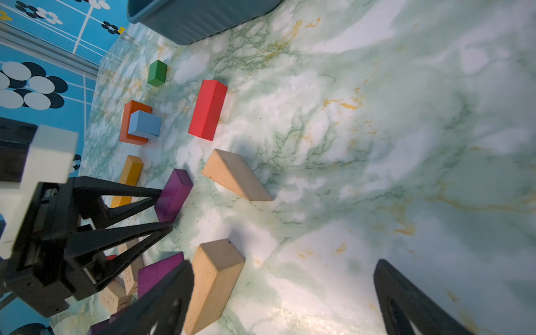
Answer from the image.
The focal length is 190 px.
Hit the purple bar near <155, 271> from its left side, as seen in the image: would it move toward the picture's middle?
yes
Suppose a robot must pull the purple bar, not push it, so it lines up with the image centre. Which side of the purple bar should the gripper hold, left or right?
right
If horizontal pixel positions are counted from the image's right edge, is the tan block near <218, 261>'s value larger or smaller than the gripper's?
larger
